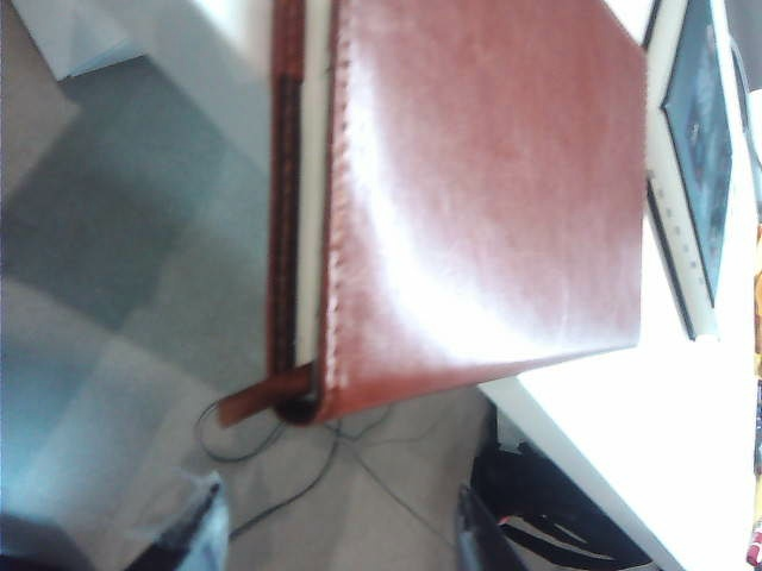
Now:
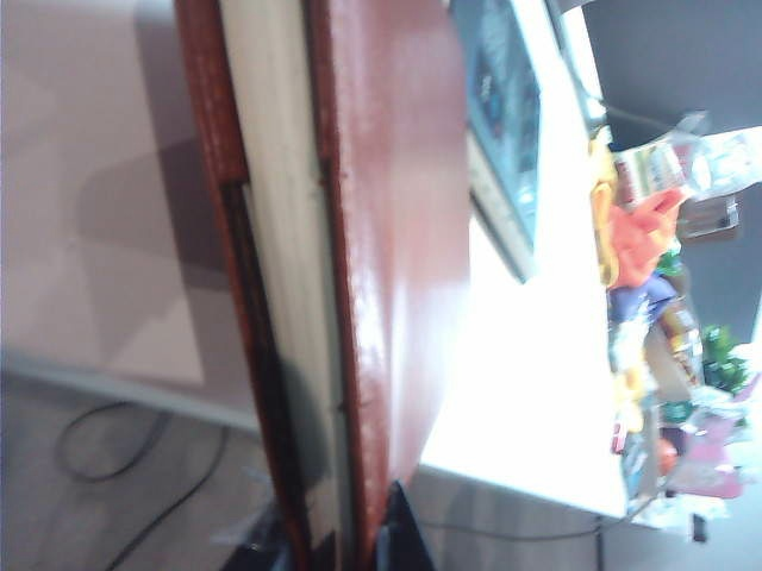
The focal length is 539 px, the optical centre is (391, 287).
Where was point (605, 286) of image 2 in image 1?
[757, 377]
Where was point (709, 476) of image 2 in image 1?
out of view
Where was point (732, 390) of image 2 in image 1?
out of view
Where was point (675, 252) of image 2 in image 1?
out of view
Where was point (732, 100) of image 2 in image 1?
out of view
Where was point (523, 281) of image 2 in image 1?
[692, 337]
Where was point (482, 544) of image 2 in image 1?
out of view
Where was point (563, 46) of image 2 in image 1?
[747, 124]
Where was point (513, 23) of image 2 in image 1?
[719, 84]
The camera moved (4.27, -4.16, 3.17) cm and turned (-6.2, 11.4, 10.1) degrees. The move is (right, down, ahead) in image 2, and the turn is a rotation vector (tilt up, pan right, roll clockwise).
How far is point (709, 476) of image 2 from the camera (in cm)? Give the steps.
Same point in image 1: out of view, so can't triangulate
Depth ≈ 135.8 cm
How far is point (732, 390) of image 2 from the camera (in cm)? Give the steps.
Same point in image 1: out of view, so can't triangulate
Depth ≈ 147.6 cm
